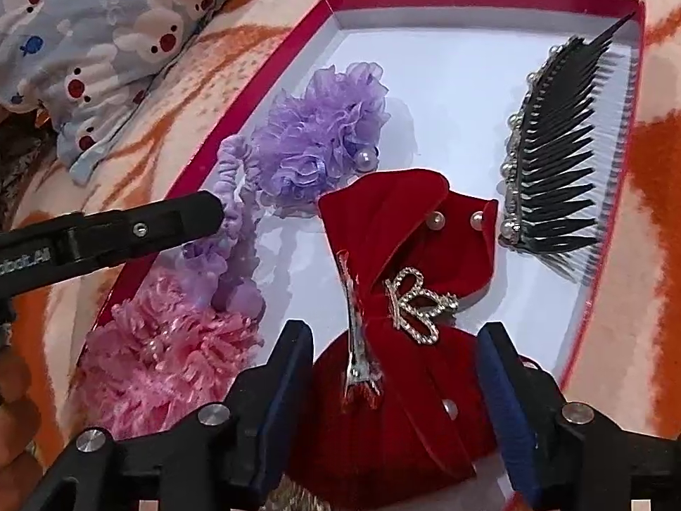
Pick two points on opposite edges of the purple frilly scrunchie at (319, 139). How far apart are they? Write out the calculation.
Physical span ≈ 7.6 cm
Opposite edges: (251, 176), (385, 96)
Span in pixels = sqrt((385 - 251)^2 + (176 - 96)^2) = 156 px
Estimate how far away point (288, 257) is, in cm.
20.1
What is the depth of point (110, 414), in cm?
14.2
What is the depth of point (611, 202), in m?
0.135
